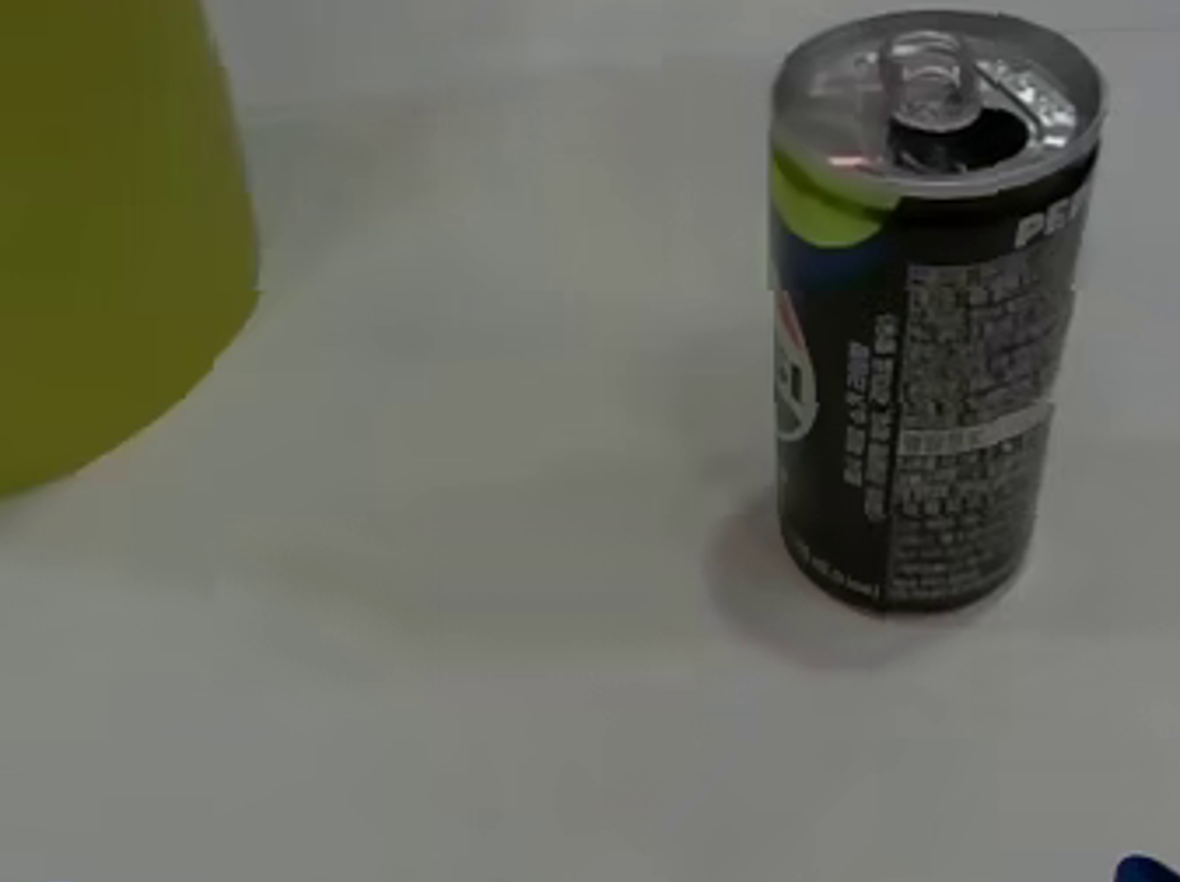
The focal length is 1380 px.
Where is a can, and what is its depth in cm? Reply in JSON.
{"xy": [922, 215], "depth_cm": 20.3}
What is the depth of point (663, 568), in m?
0.292
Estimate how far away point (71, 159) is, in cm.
29.1
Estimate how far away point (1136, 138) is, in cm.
37.7
